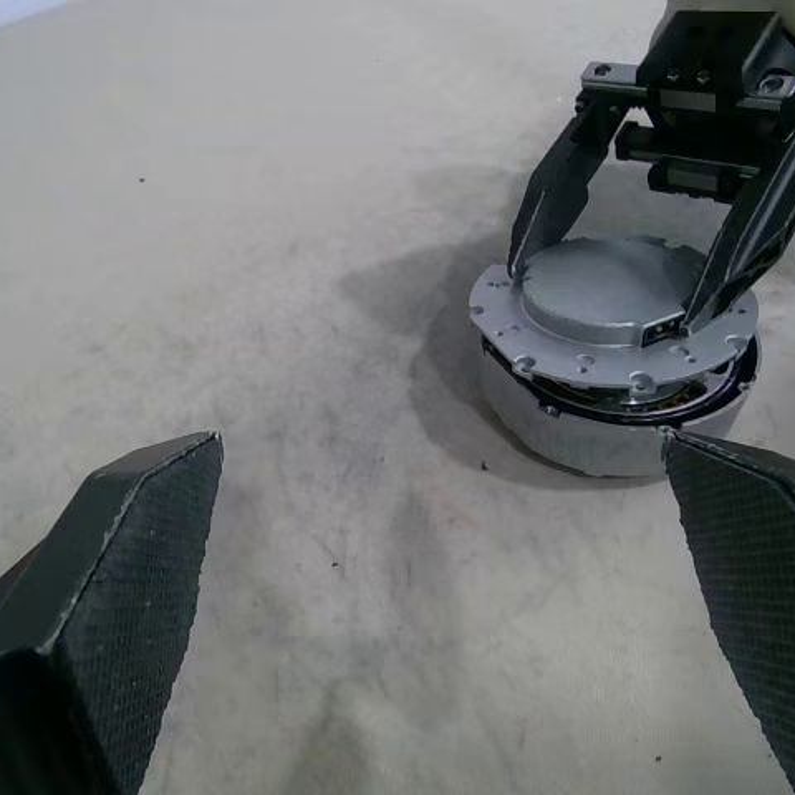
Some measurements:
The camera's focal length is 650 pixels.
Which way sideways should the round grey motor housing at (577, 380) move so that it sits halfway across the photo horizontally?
left
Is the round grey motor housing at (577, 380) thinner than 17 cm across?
yes
